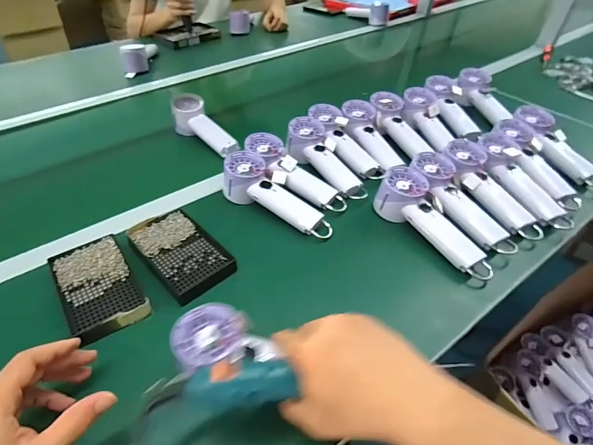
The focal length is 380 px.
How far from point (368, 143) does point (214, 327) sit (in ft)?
1.55

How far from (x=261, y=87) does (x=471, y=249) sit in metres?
1.37

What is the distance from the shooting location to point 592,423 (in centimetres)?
95.3

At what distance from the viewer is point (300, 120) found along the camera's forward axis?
699mm

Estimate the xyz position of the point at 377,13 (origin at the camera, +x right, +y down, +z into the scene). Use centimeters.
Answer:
(27.6, -73.0, 134.5)

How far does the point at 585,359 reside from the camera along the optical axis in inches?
42.07

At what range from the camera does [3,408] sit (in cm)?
26.6

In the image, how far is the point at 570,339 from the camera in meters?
1.08

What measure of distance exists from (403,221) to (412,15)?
125.3 cm

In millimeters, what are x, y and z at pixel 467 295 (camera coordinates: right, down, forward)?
(226, 97, 527)

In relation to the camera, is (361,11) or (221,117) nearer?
(361,11)

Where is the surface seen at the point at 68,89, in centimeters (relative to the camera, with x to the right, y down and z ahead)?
(-82.6, -48.1, 128.0)

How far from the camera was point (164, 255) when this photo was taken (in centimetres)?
49.4

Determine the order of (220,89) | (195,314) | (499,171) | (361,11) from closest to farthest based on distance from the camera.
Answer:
(195,314), (499,171), (361,11), (220,89)

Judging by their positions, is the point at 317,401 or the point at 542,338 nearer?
the point at 317,401

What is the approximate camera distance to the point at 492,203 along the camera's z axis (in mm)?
615

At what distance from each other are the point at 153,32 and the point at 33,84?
0.46 m

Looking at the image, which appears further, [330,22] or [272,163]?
[330,22]

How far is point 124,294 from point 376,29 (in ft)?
4.34

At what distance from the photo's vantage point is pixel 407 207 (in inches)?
22.39

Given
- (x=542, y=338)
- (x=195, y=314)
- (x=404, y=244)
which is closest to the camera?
(x=195, y=314)

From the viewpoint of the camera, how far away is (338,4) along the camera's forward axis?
1.51m

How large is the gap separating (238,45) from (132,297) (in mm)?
1097
